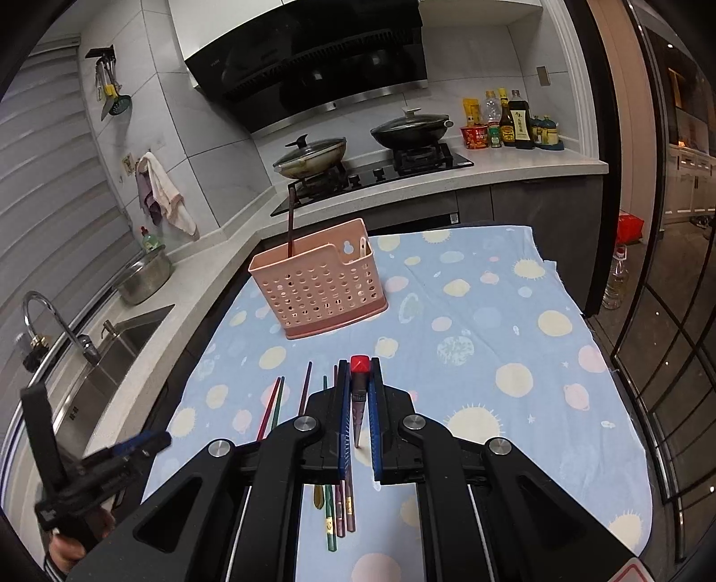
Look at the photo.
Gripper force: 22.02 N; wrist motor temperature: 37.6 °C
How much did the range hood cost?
Can't tell from the photo.

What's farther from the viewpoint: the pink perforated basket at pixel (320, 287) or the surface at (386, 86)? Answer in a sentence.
For the pink perforated basket at pixel (320, 287) versus the surface at (386, 86), the deeper object is the surface at (386, 86).

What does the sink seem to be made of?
Stainless steel, it seems.

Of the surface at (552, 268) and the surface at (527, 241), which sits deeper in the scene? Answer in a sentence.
In terms of distance to the camera, between the surface at (552, 268) and the surface at (527, 241) the larger belongs to the surface at (527, 241).

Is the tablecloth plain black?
No, it is light blue with a pattern of pale spots.

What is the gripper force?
The gripper force is 22.02 N.

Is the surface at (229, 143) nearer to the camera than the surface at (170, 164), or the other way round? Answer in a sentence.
Out of the surface at (170, 164) and the surface at (229, 143), closest to the camera is the surface at (170, 164).

